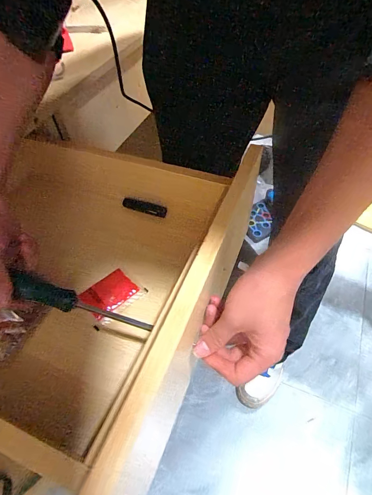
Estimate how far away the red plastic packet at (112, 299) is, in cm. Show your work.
Opposite edges: (95, 320), (141, 286)
Physical size ≈ 7.1 cm
Size in pixels = sqrt((141 - 95)^2 + (320 - 286)^2) = 57 px
Focal length ≈ 300 px
Distance = focal length * physical size / size in pixels = 300 * 7.1 / 57 = 37.4 cm
